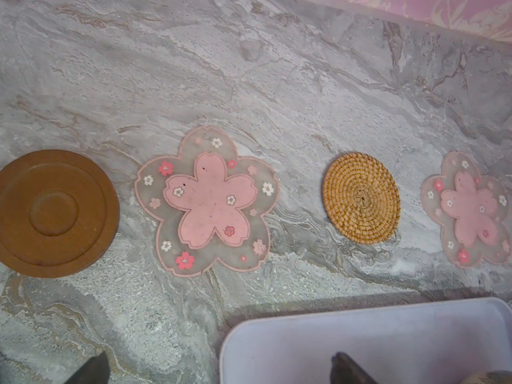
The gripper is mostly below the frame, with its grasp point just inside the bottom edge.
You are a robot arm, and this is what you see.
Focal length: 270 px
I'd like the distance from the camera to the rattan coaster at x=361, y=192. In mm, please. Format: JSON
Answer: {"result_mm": 325}
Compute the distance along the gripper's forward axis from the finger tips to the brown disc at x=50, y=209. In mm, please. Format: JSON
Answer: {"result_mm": 154}
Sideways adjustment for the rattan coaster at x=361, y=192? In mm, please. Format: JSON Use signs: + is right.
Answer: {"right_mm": 173}
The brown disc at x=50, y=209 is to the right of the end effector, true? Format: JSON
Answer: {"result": false}
